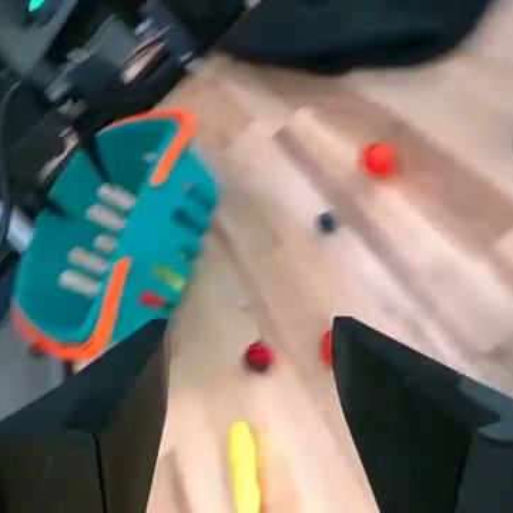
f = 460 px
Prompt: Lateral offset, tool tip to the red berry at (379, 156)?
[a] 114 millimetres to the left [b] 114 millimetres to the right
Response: [b]

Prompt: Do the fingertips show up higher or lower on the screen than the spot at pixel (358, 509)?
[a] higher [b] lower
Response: [a]

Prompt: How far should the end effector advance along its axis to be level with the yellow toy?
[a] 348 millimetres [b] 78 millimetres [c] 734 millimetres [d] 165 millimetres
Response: [d]

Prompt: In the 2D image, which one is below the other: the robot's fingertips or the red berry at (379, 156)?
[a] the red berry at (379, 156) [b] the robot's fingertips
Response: [b]

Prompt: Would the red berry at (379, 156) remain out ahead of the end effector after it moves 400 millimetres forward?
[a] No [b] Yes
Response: [a]

